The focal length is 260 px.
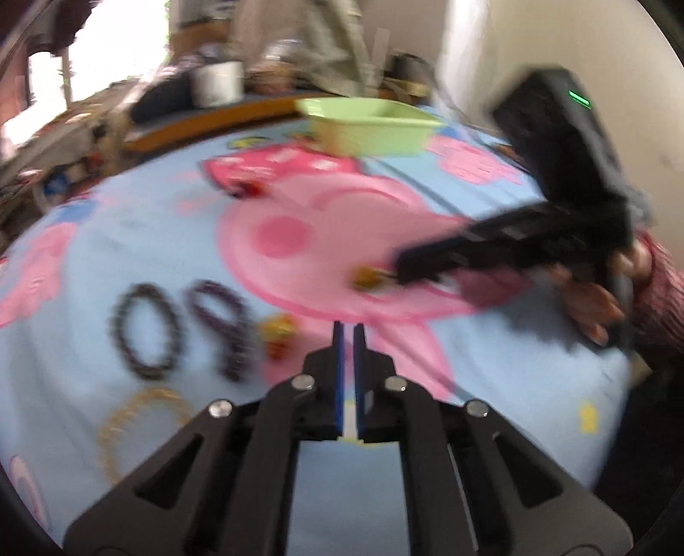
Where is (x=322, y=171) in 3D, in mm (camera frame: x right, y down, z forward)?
(-25, -103, 261)

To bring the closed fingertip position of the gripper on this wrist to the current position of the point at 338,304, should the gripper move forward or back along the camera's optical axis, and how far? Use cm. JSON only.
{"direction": "forward", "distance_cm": 1.9}

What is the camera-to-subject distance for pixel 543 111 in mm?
98

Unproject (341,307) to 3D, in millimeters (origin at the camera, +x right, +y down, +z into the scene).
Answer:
(-3, 21, 148)

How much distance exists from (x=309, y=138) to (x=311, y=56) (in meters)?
0.262

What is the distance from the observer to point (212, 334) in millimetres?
128

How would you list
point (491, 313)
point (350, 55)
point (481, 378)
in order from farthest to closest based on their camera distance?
point (350, 55) → point (491, 313) → point (481, 378)

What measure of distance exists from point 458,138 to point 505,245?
0.402 metres

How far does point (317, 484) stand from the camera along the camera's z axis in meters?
0.084

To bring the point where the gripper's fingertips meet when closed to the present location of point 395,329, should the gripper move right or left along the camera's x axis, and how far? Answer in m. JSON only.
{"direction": "right", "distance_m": 0.027}

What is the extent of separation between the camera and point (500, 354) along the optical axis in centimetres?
13.2

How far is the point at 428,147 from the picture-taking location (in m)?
0.347

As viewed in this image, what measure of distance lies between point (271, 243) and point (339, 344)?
0.106 meters

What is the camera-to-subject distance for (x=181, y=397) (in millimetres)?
101

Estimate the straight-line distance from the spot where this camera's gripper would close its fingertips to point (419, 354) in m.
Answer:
0.040

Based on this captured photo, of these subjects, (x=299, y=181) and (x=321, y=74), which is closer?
(x=299, y=181)

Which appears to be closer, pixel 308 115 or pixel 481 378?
pixel 481 378

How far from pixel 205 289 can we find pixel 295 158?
7.78 inches

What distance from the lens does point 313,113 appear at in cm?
25.9

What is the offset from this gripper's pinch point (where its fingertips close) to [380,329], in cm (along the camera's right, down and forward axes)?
(1.9, -0.3, 1.0)

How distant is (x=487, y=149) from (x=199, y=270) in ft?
1.584

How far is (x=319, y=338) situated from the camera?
0.440 ft

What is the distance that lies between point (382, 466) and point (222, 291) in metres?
0.129

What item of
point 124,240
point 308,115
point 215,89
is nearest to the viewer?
point 124,240

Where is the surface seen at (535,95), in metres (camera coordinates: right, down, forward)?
(0.108, -0.099, 0.094)

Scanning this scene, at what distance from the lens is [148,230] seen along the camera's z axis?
7.20 inches

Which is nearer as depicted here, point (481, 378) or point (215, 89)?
point (481, 378)
